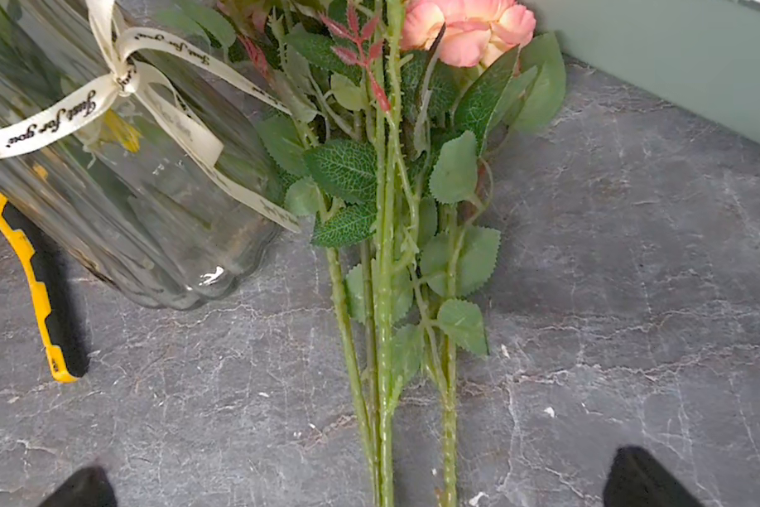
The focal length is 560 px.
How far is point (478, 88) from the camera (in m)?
0.25
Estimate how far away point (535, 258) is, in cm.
27.3
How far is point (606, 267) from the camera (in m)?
0.27
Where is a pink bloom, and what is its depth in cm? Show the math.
Pixel: (470, 7)
Edge pixels: (405, 12), (533, 30)
Span in pixels = √((533 - 405)² + (30 - 12)²) = 129 px
True span ≈ 6.4 cm
Distance = focal length × true span / span in pixels = 560 × 6.4 / 129 = 27.8 cm
